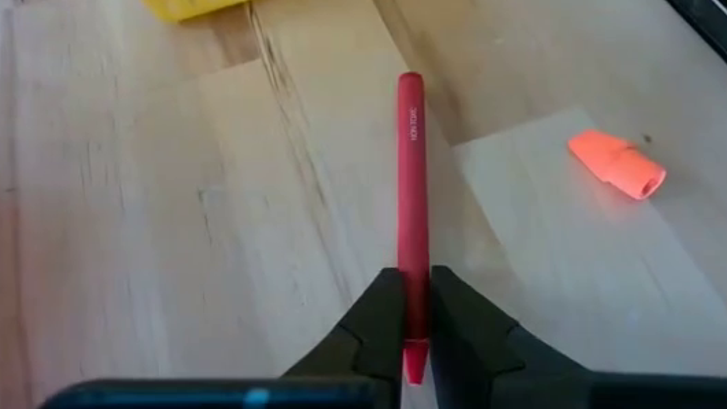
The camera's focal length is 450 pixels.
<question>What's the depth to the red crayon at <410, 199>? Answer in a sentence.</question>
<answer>It's about 99 mm away.</answer>
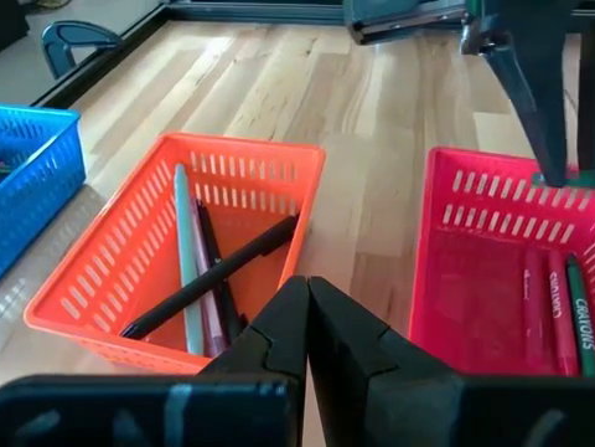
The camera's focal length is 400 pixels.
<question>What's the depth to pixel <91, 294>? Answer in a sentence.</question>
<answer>It's about 206 mm away.</answer>
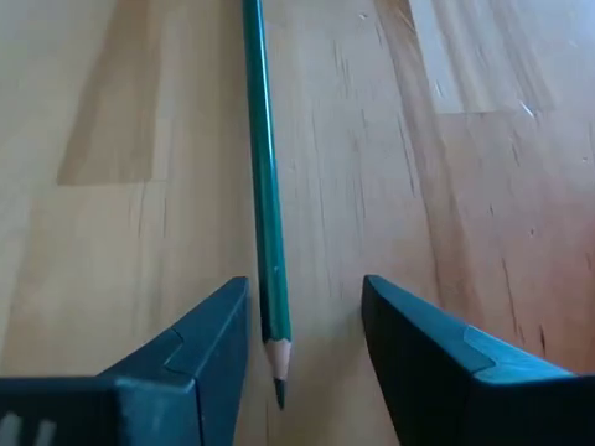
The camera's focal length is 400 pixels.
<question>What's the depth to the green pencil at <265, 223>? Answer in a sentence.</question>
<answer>It's about 113 mm away.</answer>
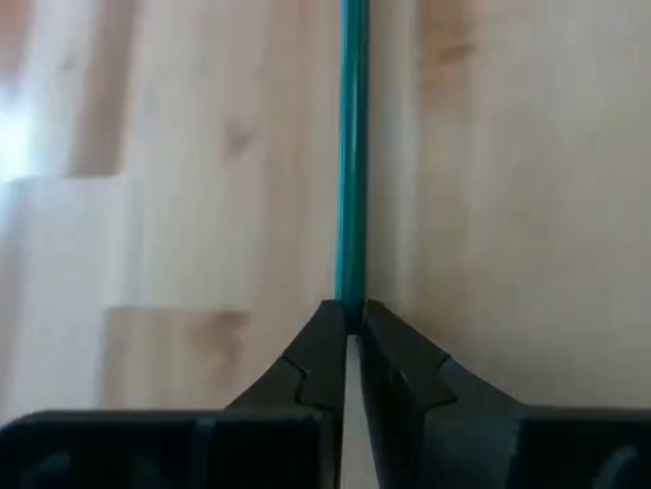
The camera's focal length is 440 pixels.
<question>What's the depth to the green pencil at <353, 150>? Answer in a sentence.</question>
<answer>It's about 103 mm away.</answer>
